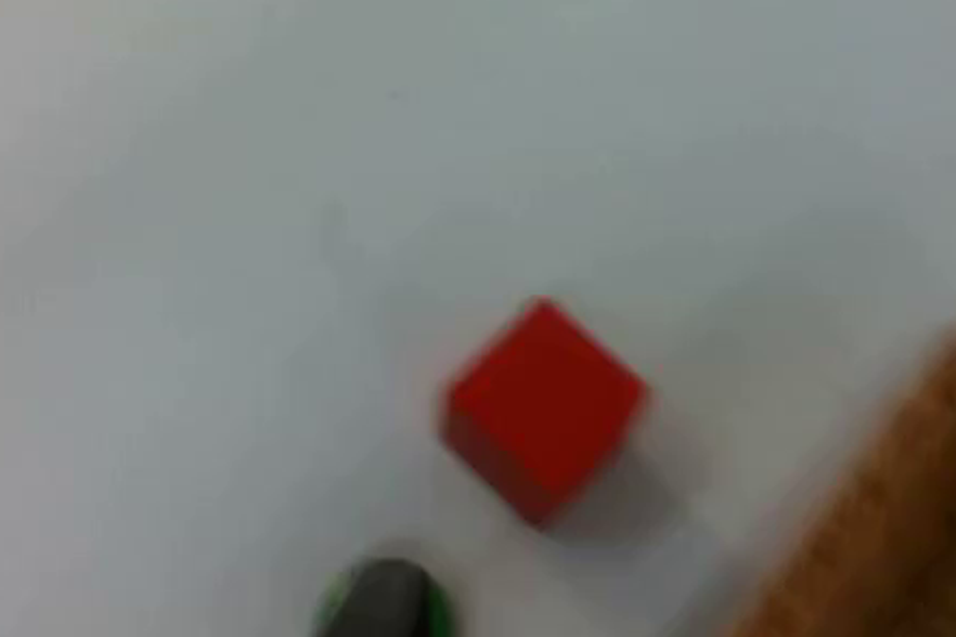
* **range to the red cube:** 41.0 cm
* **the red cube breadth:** 6.0 cm
